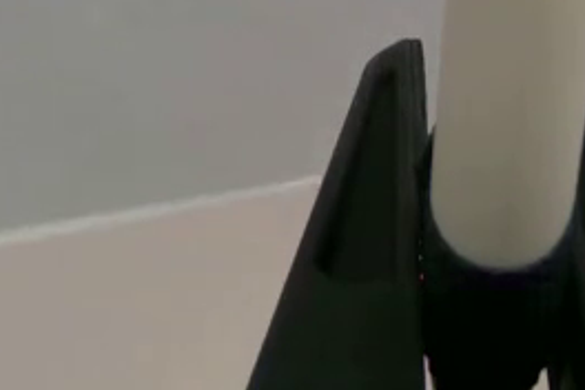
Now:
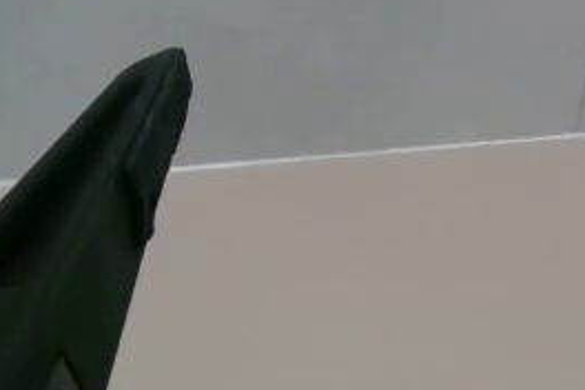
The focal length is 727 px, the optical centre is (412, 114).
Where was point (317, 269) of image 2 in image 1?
[221, 312]
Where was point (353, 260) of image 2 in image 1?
[256, 299]
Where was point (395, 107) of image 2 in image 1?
[289, 141]
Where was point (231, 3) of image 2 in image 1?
[108, 54]
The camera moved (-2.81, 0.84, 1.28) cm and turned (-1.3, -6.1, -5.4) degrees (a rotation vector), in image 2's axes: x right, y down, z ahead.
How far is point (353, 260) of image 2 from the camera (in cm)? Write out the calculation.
Match in image 1: (256, 299)
Lens distortion: small
Corrected for the turn = (256, 299) rotated by (1.3, 6.1, 5.4) degrees = (320, 267)
Disparity in x = 320 - 353 = -33 px
Pixels from centre = 320 - 412 = -92 px
Depth = (focal length × move right - pixels from centre × move ahead) / disparity = (727 × (-2.81) - (-92) × 1.28) / (-33) = (-2042.87 - (-117.76)) / (-33) = -1925.11 / (-33) = 58.3 cm
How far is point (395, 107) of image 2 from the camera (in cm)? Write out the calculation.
Match in image 1: (289, 141)
Lens distortion: small
Corrected for the turn = (289, 141) rotated by (1.3, 6.1, 5.4) degrees = (366, 116)
Disparity in x = 366 - 395 = -29 px
Pixels from centre = 366 - 412 = -46 px
Depth = (focal length × move right - pixels from centre × move ahead) / disparity = (727 × (-2.81) - (-46) × 1.28) / (-29) = (-2042.87 - (-58.88)) / (-29) = -1983.99 / (-29) = 68.4 cm
